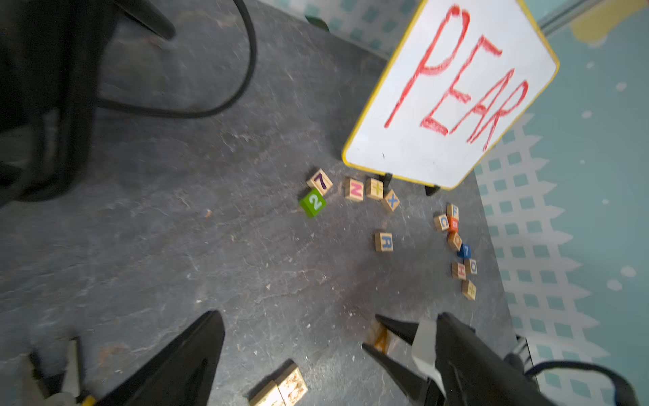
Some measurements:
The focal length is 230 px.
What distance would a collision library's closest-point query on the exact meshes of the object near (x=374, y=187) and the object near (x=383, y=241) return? around 2.3 inches
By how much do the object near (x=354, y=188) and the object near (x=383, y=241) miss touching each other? around 2.5 inches
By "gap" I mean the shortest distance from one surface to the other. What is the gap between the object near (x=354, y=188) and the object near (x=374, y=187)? around 0.8 inches
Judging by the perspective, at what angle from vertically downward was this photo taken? around 35°
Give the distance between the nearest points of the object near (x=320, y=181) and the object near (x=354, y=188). around 1.4 inches
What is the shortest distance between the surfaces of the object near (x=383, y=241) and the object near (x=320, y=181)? around 4.6 inches
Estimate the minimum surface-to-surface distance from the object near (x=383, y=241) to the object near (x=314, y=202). around 4.6 inches
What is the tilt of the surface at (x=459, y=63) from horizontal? around 55°
